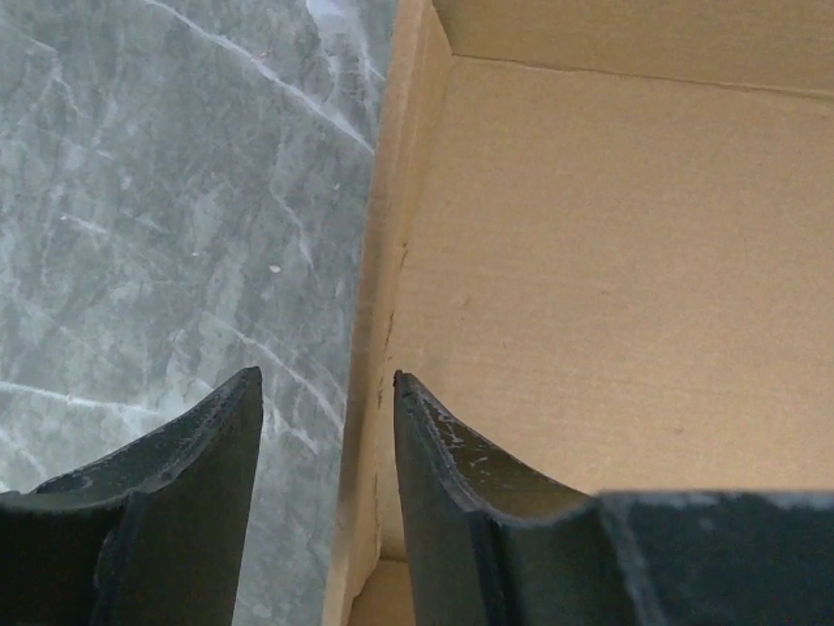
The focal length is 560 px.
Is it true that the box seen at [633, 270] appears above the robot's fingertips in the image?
Yes.

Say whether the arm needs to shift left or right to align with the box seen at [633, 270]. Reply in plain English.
For alignment with the box seen at [633, 270], the direction of travel is right.

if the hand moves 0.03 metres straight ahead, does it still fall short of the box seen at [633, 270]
Yes

